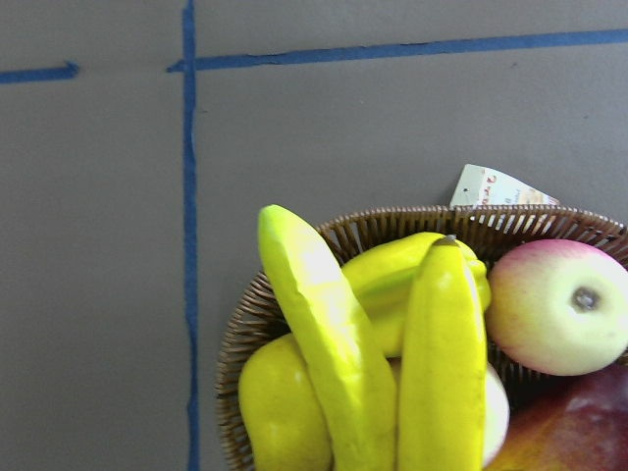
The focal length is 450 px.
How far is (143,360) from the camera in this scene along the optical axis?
0.987 ft

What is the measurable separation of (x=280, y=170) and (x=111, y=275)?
0.132 m

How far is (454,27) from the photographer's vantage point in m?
0.308

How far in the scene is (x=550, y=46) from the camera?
1.015 feet

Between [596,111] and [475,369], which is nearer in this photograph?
[475,369]

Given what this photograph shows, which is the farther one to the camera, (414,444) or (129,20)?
(129,20)

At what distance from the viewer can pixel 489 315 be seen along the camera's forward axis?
0.747 ft

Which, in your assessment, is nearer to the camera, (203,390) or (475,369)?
(475,369)

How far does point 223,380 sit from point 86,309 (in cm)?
12.6

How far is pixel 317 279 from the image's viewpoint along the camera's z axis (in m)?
0.169

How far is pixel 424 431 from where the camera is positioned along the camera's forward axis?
14.5 centimetres

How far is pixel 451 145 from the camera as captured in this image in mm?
304

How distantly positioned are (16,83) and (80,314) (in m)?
0.159

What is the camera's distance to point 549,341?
8.19 inches

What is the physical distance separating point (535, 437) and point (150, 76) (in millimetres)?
304

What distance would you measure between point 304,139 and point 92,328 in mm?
188

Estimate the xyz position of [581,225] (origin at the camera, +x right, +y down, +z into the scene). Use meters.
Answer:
(0.142, -0.005, 0.242)

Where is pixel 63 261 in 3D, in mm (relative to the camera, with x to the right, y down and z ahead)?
(-167, 18, 300)

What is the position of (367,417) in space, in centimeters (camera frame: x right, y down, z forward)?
(1.8, 6.3, 15.6)

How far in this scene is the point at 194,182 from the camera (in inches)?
11.88

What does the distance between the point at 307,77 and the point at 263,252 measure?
0.560ft
